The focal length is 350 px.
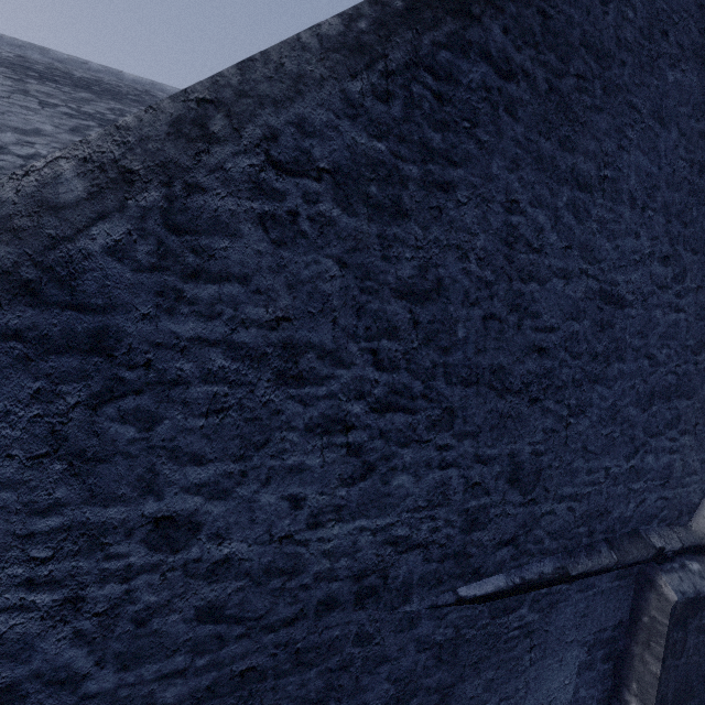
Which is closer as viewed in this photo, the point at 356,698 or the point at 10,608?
the point at 10,608

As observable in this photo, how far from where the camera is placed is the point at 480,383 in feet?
7.71

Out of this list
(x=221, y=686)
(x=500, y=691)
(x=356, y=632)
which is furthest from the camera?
(x=500, y=691)

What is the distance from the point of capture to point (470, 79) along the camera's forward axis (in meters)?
2.08

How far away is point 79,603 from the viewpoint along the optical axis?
152 cm

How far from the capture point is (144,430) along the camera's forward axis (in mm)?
1549

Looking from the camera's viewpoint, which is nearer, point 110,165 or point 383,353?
point 110,165

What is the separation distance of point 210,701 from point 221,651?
0.27m

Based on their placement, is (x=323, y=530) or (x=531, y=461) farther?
(x=531, y=461)

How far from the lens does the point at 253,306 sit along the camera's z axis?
1.69 meters

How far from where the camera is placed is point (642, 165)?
112 inches

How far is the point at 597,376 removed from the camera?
2.88 m

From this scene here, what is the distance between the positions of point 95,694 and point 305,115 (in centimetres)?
284

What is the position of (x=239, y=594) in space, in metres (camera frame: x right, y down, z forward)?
(-0.58, 1.24, 1.81)

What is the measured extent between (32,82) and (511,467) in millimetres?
8480

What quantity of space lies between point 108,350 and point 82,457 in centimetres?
46

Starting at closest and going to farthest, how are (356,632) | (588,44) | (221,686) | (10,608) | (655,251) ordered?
(10,608)
(221,686)
(356,632)
(588,44)
(655,251)

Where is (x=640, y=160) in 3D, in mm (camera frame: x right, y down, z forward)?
(2313, -1543, 2830)

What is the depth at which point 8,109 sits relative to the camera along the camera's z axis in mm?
4645

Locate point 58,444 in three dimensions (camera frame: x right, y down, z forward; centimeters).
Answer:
(-119, 37, 143)

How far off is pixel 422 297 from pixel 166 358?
4.55ft

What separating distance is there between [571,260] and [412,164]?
1472 mm

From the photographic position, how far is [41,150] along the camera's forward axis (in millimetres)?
4266
